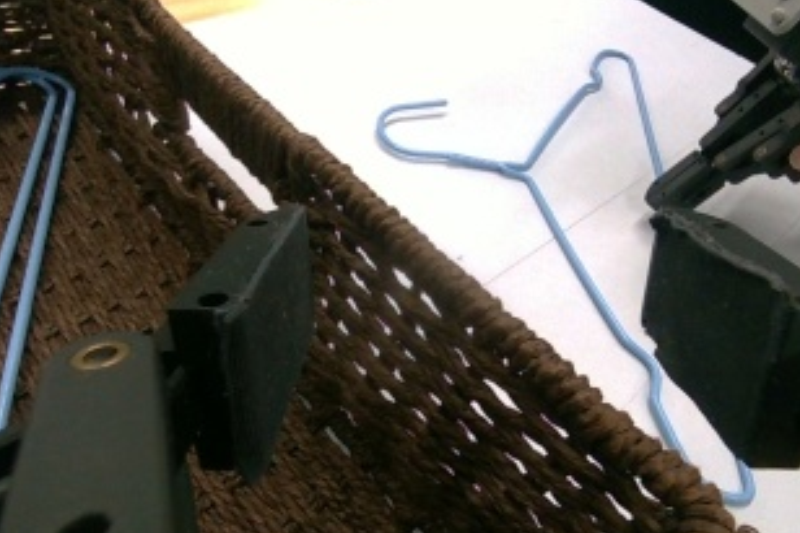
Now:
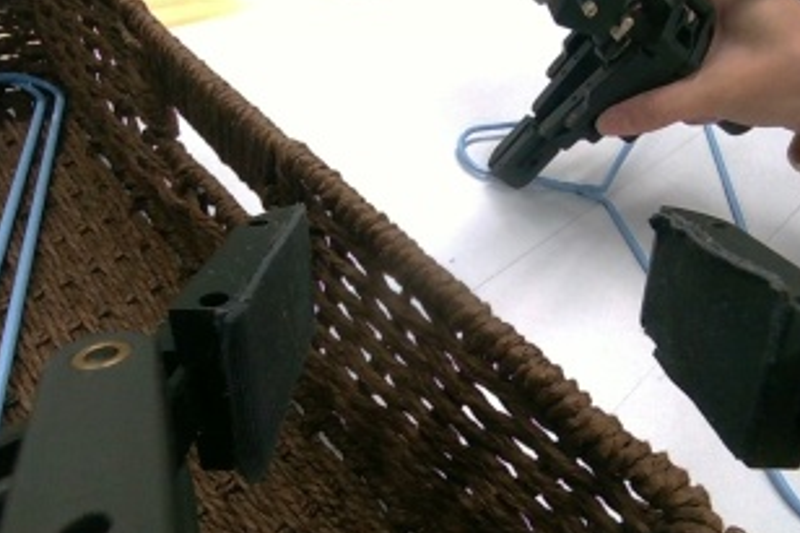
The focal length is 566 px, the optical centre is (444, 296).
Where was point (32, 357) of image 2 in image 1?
[42, 349]
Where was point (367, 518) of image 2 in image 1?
[373, 514]
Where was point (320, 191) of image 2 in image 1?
[331, 185]
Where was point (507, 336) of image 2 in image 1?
[518, 331]
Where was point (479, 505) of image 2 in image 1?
[487, 502]
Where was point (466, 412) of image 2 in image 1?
[474, 407]
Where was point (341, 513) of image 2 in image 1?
[348, 508]
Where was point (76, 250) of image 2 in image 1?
[86, 244]
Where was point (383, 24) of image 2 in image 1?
[392, 21]
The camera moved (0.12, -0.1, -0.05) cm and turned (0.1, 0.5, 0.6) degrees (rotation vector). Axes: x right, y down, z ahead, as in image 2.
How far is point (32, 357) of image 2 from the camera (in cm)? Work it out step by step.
Match in image 1: (42, 349)
Lens distortion: small
With the camera's turn undone = (42, 349) rotated by (-0.1, -0.5, -0.6) degrees = (35, 355)
Shift in x = 35 - 32 = 3 px, too small to triangulate
Depth ~ 22.3 cm
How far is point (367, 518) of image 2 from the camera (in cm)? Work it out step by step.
Match in image 1: (373, 514)
Lens distortion: small
With the camera's turn undone = (373, 514) rotated by (-0.1, -0.5, -0.6) degrees = (370, 516)
Shift in x = 370 - 367 = 3 px, too small to triangulate
Depth ~ 20.9 cm
